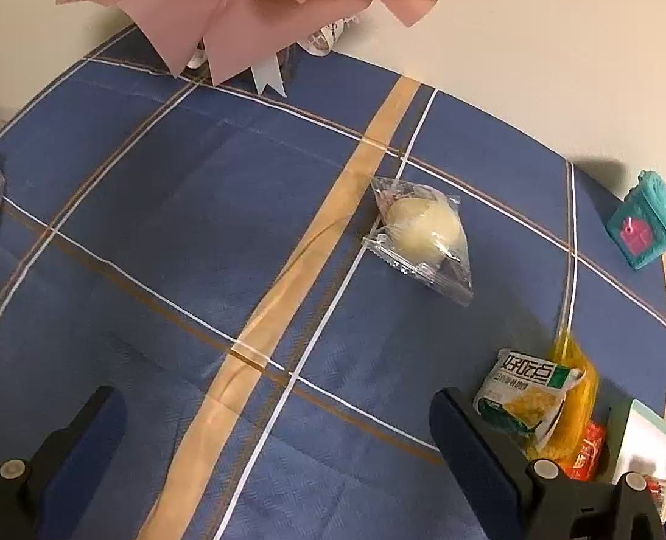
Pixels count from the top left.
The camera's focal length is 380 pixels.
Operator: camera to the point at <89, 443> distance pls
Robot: 7.0 centimeters
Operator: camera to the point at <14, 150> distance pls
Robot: 28.4 centimeters
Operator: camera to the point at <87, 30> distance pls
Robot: 47.0 centimeters
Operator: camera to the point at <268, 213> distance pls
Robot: 28.9 centimeters
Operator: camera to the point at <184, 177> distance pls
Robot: 29.3 centimeters
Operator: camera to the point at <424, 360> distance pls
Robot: 25.4 centimeters
